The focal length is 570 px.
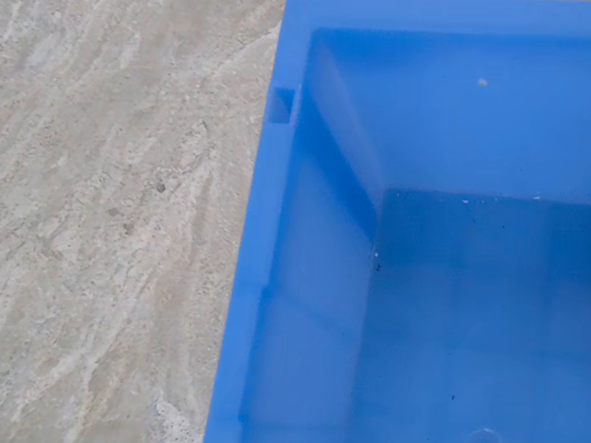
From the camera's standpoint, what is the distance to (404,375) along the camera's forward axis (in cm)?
24.9

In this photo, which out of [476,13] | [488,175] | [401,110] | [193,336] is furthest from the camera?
[193,336]

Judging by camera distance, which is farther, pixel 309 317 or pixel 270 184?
pixel 309 317

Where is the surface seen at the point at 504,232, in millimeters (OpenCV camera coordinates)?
(97, 4, 252)

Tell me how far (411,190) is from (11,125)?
0.776ft

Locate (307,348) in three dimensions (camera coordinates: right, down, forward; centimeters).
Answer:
(0.5, 4.3, 20.3)

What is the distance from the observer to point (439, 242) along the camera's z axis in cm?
26.2

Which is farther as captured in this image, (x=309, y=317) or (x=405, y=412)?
(x=405, y=412)

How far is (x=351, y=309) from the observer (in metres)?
0.245

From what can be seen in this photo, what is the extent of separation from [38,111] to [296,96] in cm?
23.5

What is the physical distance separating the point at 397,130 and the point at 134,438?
191 millimetres

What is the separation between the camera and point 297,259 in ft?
0.626

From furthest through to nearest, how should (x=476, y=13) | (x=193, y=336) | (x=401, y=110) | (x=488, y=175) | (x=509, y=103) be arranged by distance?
(x=193, y=336)
(x=488, y=175)
(x=401, y=110)
(x=509, y=103)
(x=476, y=13)

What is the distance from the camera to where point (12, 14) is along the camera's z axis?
40.1 cm

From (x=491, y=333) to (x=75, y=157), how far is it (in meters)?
0.245

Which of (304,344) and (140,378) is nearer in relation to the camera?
(304,344)

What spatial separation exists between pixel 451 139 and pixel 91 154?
0.212 m

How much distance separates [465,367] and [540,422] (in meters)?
0.040

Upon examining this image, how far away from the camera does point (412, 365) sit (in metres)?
0.249

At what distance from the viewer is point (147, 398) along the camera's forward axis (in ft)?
0.976

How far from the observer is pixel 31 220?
0.352m

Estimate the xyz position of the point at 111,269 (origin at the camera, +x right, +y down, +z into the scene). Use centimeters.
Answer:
(-9.2, 2.6, 32.6)

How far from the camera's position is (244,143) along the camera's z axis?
32.3 cm
